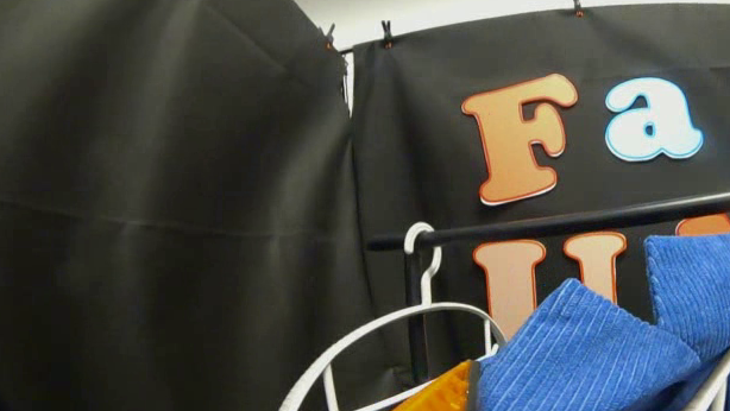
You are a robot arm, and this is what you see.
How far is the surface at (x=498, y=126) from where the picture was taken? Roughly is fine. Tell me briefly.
Close to 837 millimetres.
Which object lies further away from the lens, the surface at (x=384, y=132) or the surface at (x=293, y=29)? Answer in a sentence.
The surface at (x=384, y=132) is further.
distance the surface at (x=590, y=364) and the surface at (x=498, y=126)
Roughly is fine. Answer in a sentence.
It comes to 821 millimetres.
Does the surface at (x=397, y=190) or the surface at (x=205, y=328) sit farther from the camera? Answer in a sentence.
I'd go with the surface at (x=397, y=190).
